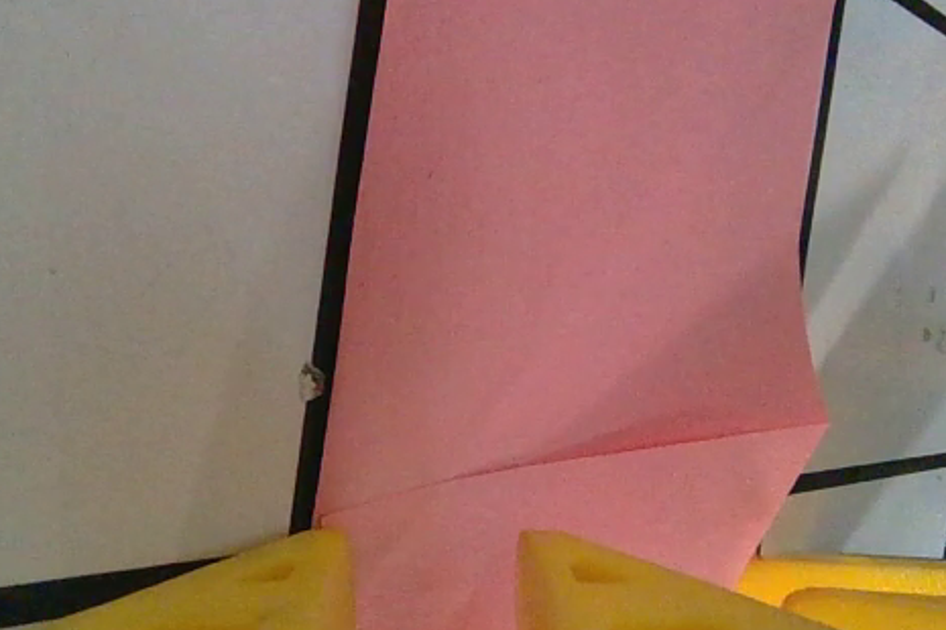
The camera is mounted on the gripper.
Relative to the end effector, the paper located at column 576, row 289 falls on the right.
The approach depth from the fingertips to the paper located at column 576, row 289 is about 1.3 in.
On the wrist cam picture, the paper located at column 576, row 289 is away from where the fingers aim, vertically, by 0.8 in up.
